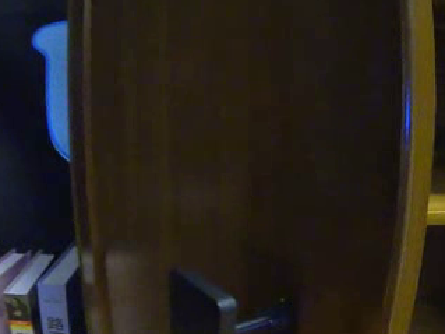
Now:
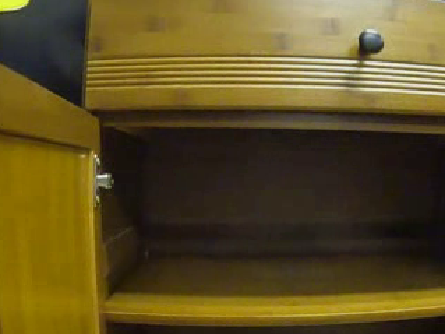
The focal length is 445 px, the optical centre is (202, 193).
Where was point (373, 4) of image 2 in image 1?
out of view
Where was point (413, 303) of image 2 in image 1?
out of view
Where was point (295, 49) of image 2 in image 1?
out of view
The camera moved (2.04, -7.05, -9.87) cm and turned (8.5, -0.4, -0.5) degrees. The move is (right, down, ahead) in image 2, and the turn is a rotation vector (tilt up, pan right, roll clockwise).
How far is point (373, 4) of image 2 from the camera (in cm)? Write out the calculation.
Match in image 1: out of view, so can't triangulate
Estimated depth ≈ 41.1 cm
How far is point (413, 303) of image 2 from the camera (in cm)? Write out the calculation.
Match in image 1: out of view, so can't triangulate
Estimated depth ≈ 44.4 cm
